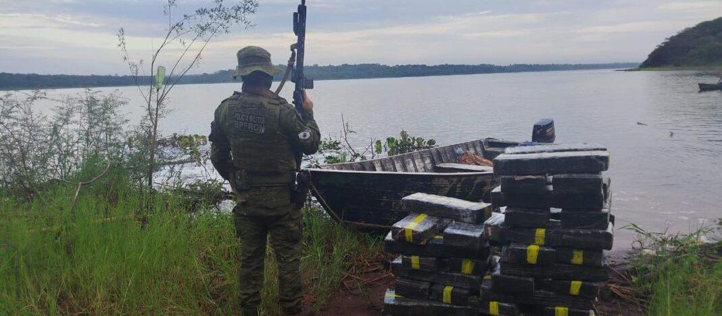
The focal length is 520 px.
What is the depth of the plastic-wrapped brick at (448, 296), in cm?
434.8
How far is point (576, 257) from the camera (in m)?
3.96
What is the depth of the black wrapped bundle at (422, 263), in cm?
442.6
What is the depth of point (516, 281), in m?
4.09
